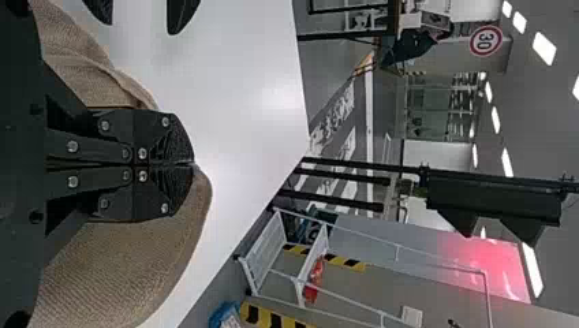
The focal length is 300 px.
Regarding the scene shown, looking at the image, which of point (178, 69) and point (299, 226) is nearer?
point (178, 69)

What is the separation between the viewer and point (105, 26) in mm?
338

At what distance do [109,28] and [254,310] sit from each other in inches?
86.00

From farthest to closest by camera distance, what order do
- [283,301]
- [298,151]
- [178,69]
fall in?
1. [283,301]
2. [298,151]
3. [178,69]

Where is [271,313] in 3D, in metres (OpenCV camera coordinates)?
(-0.163, 1.074, 2.103)

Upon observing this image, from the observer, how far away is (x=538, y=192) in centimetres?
172.9

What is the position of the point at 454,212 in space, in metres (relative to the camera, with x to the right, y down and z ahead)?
(1.050, 0.326, 1.934)

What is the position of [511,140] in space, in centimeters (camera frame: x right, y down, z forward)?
(406.8, -42.5, 549.9)

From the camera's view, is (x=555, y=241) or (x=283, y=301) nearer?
(x=283, y=301)

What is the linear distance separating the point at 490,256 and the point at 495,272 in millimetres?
158

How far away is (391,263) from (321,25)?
7.853 ft

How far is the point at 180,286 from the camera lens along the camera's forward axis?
1.601 ft

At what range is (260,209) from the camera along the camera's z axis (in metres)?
0.70

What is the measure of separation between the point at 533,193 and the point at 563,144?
120.22 inches

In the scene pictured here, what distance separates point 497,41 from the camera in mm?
5200

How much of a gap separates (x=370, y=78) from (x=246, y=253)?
13.735 feet

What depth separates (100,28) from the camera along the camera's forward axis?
33.3 cm

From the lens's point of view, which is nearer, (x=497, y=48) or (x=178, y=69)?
(x=178, y=69)

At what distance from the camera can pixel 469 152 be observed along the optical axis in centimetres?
772.3

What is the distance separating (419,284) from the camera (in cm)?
214.9

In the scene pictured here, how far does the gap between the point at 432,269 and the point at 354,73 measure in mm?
2955

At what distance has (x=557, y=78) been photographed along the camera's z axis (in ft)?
13.71

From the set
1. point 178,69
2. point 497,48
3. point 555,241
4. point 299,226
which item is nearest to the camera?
point 178,69
